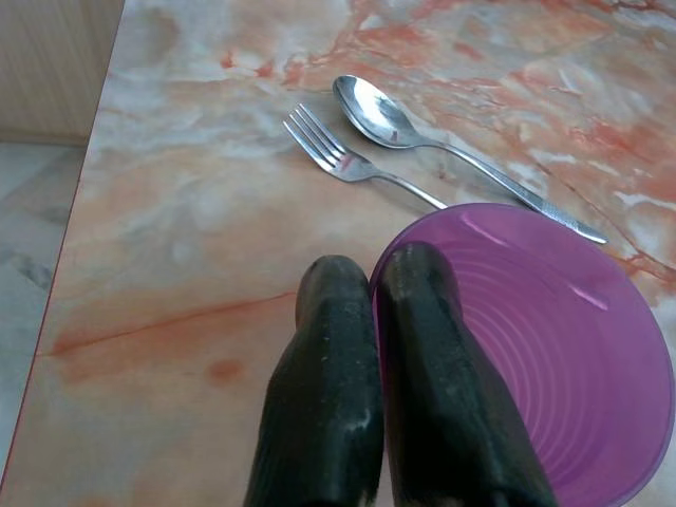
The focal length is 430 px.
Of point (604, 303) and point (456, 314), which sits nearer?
point (456, 314)

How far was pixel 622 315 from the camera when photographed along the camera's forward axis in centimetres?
12.3

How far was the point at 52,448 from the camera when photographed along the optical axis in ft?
0.462

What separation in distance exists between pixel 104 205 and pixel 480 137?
0.223 meters

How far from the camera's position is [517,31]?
1.248 ft

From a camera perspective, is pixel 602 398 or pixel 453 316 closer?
pixel 453 316

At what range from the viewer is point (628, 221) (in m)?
0.264

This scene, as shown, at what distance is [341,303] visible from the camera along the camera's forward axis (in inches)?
3.06

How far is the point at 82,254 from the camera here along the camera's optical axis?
179 mm

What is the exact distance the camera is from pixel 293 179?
0.223 metres

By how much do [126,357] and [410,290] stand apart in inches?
5.00

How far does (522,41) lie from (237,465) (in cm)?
39.6

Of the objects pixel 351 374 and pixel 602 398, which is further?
pixel 602 398

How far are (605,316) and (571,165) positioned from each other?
192 millimetres

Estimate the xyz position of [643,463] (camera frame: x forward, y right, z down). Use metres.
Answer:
(0.106, 0.077, 0.053)

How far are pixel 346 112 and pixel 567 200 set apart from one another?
5.83 inches

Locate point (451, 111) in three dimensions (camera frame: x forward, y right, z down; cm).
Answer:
(28.7, 7.6, -9.5)

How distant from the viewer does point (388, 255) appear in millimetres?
108

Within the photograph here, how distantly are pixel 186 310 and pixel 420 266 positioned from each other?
0.118 m

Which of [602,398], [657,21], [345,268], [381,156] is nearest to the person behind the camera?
[345,268]

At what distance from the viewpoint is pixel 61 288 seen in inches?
6.71

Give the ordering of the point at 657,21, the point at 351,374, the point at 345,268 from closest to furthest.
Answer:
the point at 351,374
the point at 345,268
the point at 657,21

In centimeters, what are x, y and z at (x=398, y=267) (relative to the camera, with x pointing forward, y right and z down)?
(9.3, 1.3, 0.4)
